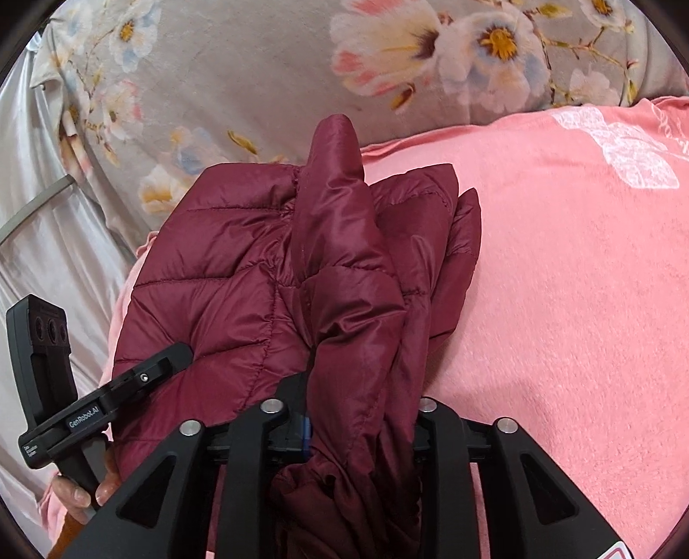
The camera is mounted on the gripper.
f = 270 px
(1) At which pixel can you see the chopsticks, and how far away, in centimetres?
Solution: I can't find the chopsticks in this picture.
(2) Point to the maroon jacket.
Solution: x=267, y=274
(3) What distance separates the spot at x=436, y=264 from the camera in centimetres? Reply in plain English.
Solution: The camera is separated from the spot at x=436, y=264 by 11cm.
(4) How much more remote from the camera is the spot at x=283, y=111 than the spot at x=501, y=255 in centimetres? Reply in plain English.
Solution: Behind the spot at x=501, y=255, at a greater camera distance, sits the spot at x=283, y=111, by 20cm.
